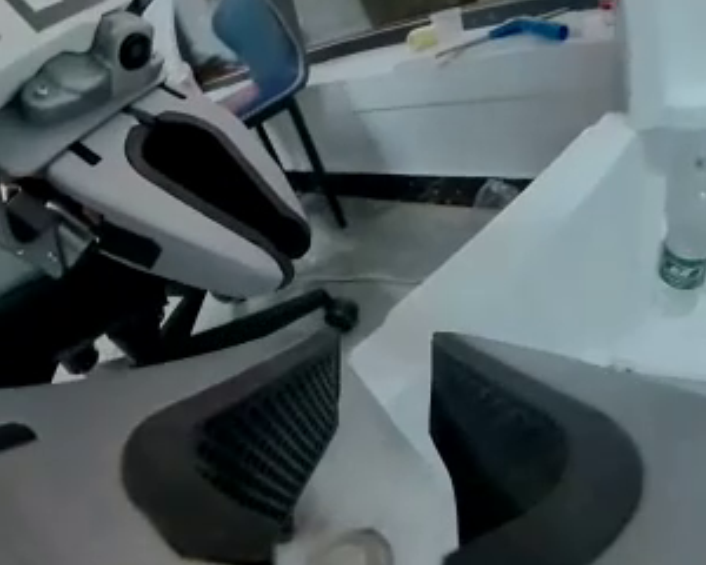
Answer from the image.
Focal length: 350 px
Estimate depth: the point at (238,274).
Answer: I'd estimate 14.0 cm.
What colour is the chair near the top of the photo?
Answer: Blue
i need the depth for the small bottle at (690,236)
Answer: Maybe 30.8 cm.
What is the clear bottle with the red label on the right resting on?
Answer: The label is green; a white surface.
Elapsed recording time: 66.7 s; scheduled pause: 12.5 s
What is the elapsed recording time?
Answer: 66.7 s
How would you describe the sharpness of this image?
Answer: The image is somewhat soft and blurry, with little fine detail.
